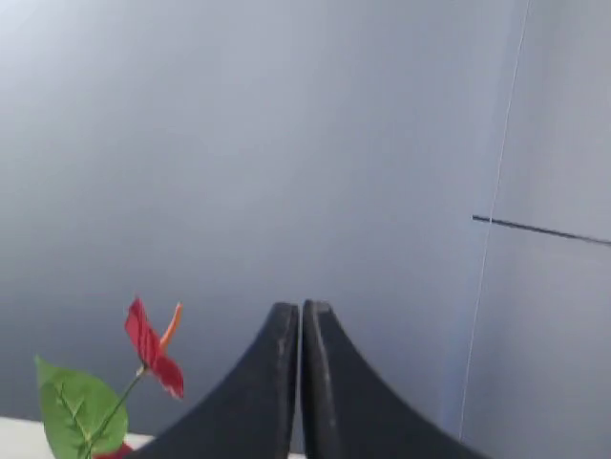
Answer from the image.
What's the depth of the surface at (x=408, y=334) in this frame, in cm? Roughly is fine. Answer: Roughly 97 cm.
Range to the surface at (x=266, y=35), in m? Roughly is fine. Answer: Depth: 0.92 m.
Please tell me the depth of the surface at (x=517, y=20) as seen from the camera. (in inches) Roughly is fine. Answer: 39 in.
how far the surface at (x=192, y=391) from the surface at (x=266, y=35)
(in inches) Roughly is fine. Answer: Approximately 28 in.
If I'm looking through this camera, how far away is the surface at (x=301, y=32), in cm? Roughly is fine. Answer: 93 cm from the camera.
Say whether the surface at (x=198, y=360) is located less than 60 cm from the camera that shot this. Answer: Nope.
